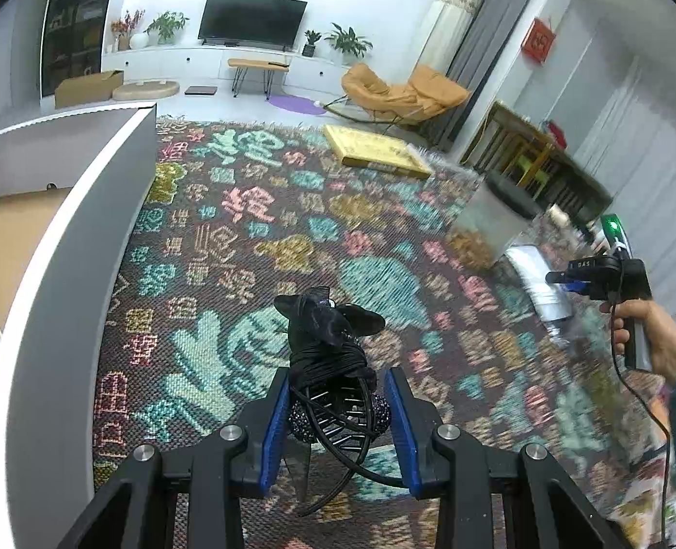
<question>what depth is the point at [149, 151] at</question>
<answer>26.4cm from the camera.</answer>
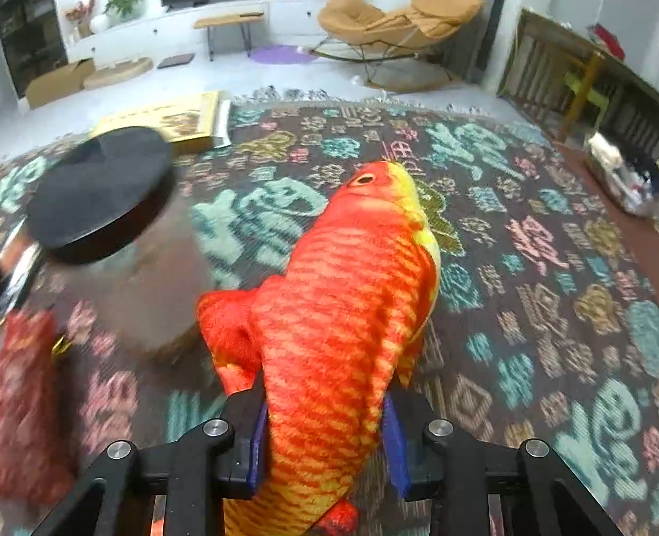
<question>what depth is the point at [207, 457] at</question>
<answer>6.1cm from the camera.</answer>
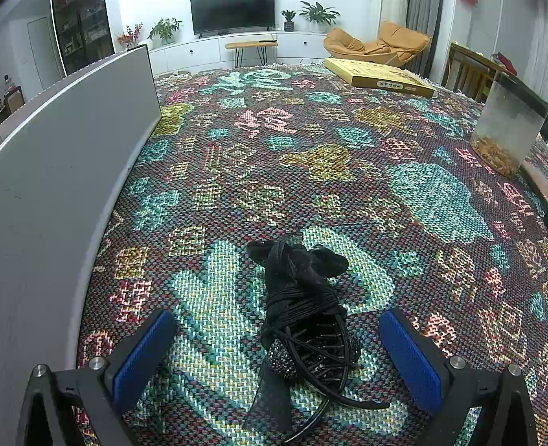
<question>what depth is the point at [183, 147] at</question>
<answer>20.6cm from the camera.</answer>
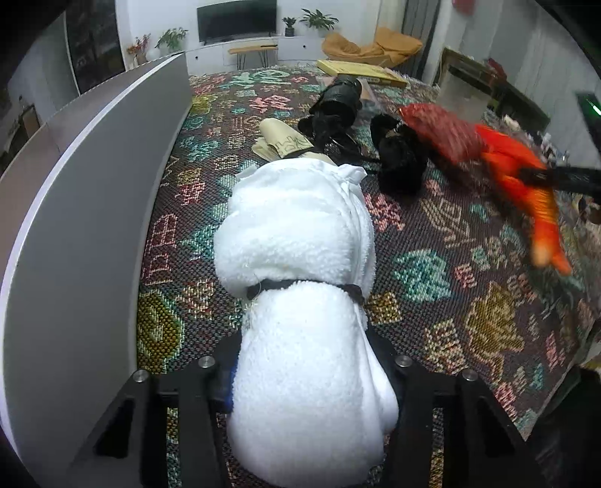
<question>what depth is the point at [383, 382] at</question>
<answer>6.8cm from the camera.</answer>
